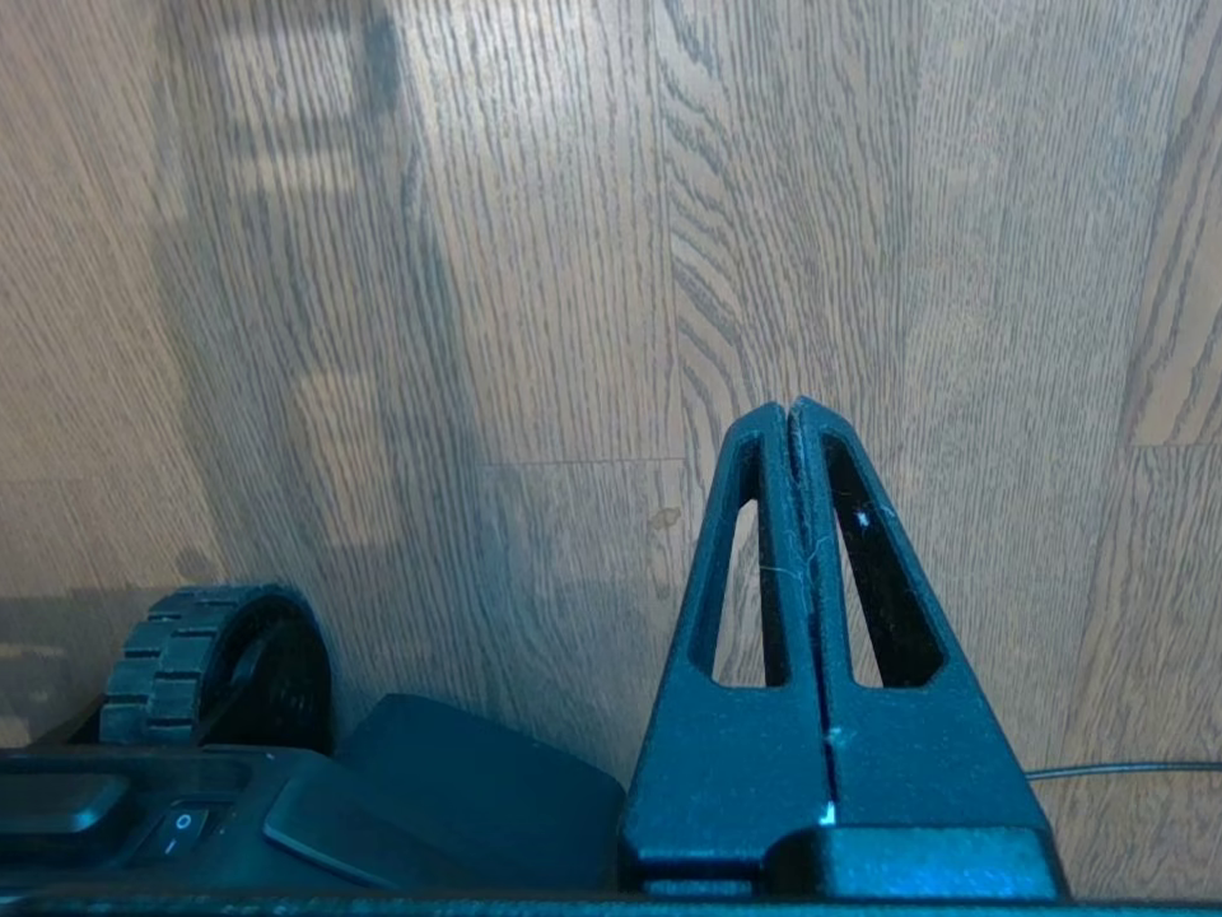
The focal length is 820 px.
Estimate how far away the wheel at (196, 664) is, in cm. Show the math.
Physical size ≈ 12.0 cm
Opposite edges: (118, 662), (329, 668)
Apparent size = √((329 − 118)² + (668 − 662)²) = 211 px
Distance from the camera = focal length × physical size ÷ apparent size = 820 × 12.0 ÷ 211 = 46.6 cm
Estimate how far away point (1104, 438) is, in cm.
46.7
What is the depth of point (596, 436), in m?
0.49
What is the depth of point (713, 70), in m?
0.40
